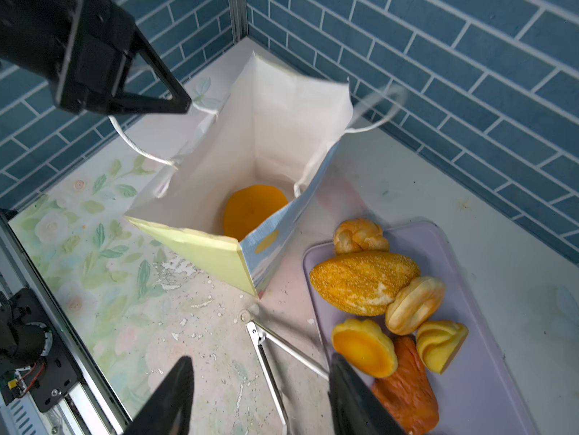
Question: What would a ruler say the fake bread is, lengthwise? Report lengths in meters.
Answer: 0.145 m or so.

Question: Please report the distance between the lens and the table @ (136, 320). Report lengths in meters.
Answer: The depth is 0.439 m.

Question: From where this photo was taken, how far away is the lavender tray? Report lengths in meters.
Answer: The lavender tray sits about 0.389 m away.

